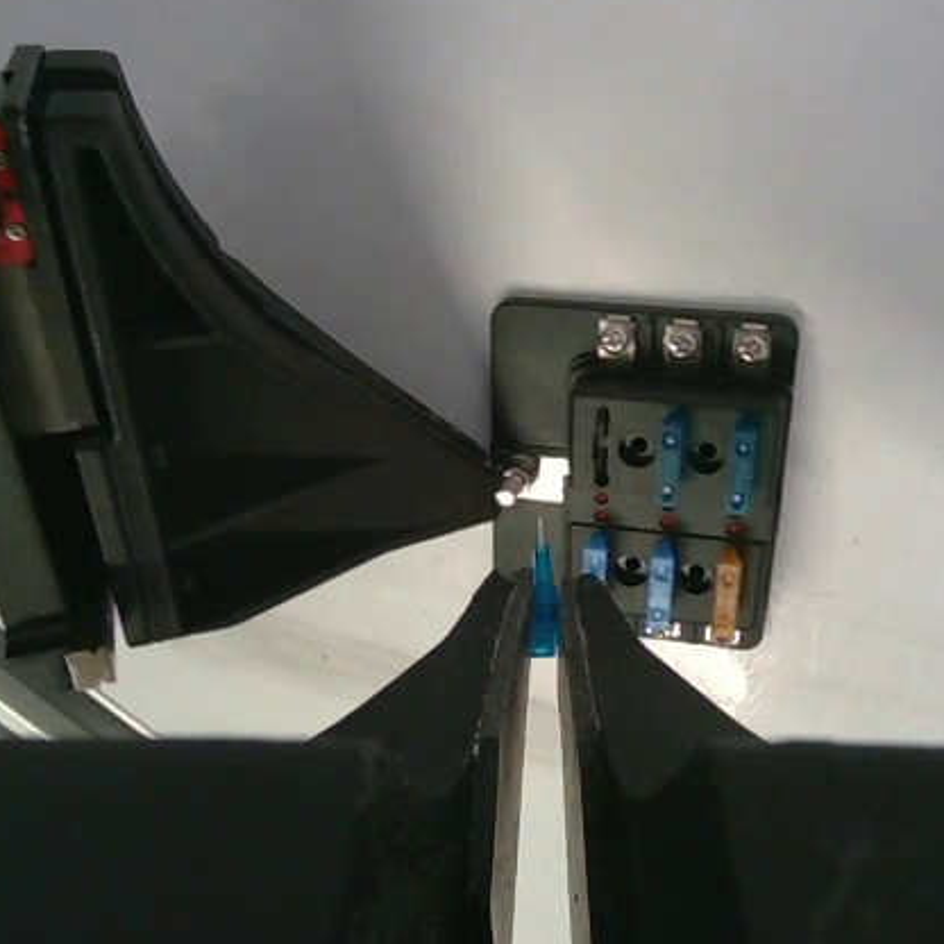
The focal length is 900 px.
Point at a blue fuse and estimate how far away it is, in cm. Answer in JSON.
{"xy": [747, 430], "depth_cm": 18.2}
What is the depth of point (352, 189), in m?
0.203
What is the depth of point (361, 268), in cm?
21.0
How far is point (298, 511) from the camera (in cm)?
17.6
